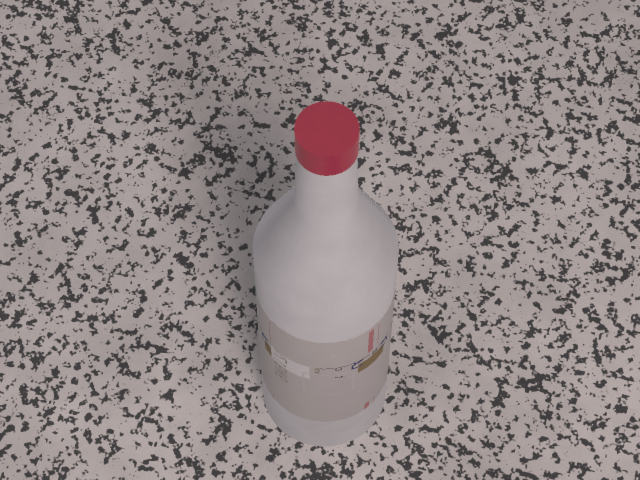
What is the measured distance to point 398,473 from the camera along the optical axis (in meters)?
0.99

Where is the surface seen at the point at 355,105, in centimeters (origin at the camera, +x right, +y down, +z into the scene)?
(2.4, -9.1, 111.4)

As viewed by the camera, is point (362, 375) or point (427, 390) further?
point (427, 390)

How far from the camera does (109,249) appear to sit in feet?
3.48

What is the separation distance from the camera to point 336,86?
112.2 cm

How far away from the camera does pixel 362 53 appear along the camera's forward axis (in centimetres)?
113.5

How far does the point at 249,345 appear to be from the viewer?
3.377 ft

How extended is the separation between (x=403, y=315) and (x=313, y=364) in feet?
0.53

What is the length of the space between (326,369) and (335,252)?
0.11 meters

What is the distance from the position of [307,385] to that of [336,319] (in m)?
0.09

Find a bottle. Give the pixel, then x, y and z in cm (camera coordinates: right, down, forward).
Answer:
(325, 288), at (0.3, 2.4, 82.3)

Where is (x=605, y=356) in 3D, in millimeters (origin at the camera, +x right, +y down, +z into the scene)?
(179, 73, 1026)

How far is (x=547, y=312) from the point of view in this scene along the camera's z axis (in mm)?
1040

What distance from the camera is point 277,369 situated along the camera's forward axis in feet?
3.03

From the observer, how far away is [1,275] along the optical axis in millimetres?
1052

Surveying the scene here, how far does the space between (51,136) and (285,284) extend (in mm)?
330

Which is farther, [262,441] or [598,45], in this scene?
[598,45]

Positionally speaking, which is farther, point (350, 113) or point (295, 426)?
point (295, 426)
